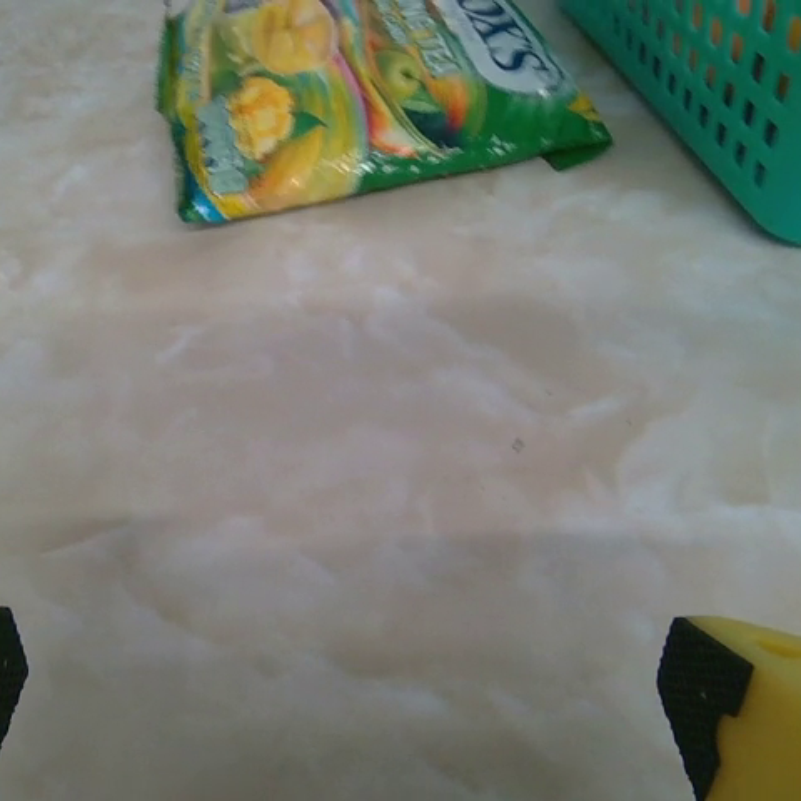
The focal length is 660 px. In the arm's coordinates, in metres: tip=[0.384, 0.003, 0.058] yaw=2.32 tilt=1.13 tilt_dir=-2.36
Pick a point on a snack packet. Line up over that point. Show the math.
Snack packet: pixel (362, 102)
Spot straight below the gripper: (354, 724)
Offset right in the image ≈ 0.006 m
Offset up in the image ≈ 0.186 m
Image right, in the arm's axes = (cos(yaw), sin(yaw)) = (cos(2.32), sin(2.32)) = (-0.681, 0.732)
Image up, in the arm's axes = (-sin(yaw), cos(yaw)) = (-0.732, -0.681)
Move = offset right × image right + offset up × image up = 0.006 × (-0.681, 0.732) + 0.186 × (-0.732, -0.681) = (-0.140, -0.122) m
Target = tip + move = (0.384, 0.003) + (-0.140, -0.122) = (0.244, -0.119) m
Distance to move = √((-0.140)² + (-0.122)²) = 0.186 m
Lined up before moving (within 0.02 m)? 0.186 ≥ 0.02, so no
